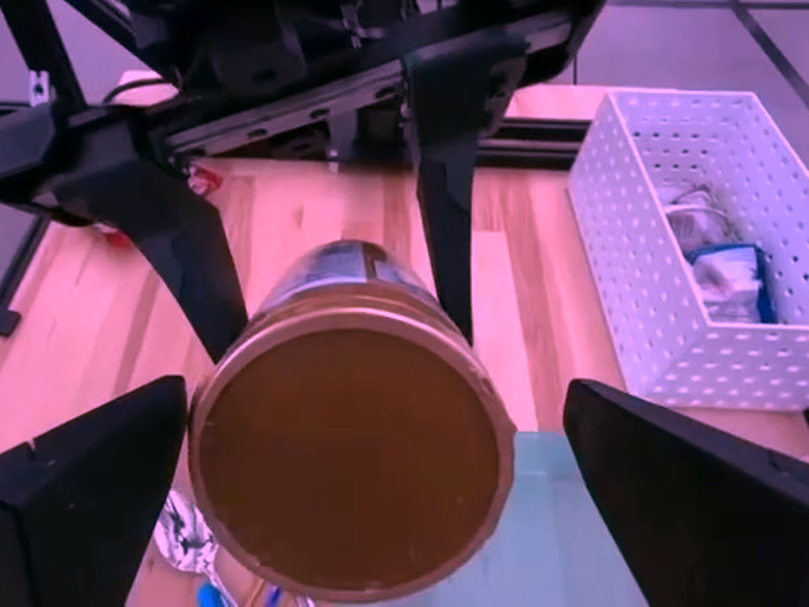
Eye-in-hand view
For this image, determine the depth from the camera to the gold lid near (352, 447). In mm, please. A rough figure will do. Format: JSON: {"answer_mm": 101}
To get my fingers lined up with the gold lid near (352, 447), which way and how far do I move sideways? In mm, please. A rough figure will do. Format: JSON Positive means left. {"left_mm": 6}
